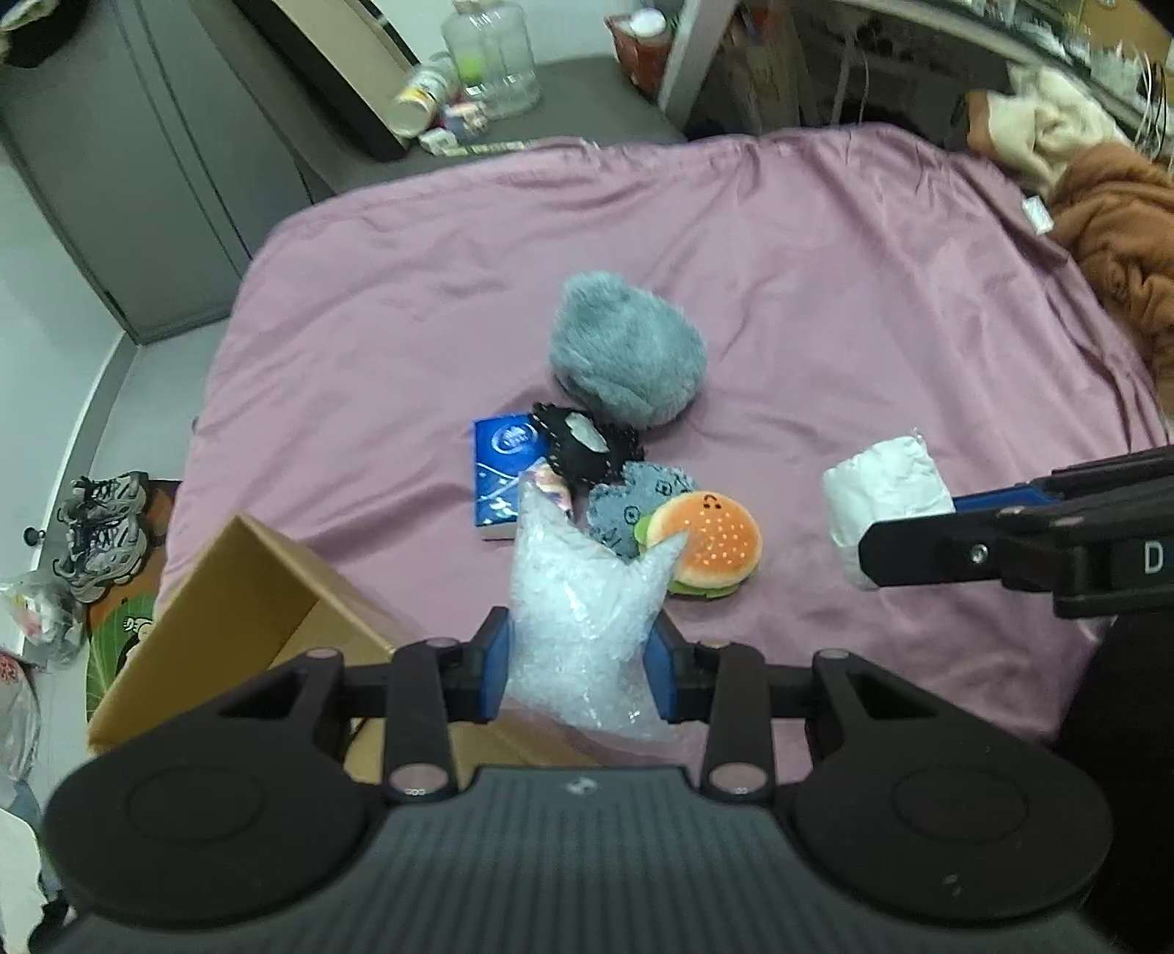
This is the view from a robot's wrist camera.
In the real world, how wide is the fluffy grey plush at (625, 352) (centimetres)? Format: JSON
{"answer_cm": 8.9}

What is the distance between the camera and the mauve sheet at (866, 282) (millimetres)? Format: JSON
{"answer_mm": 372}

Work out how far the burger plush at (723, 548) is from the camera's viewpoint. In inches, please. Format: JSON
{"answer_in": 10.2}

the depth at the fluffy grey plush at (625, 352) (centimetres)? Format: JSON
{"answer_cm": 27.9}

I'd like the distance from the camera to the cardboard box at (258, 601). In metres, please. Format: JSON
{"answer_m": 0.250}

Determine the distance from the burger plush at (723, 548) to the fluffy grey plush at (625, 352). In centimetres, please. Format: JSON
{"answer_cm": 11.2}

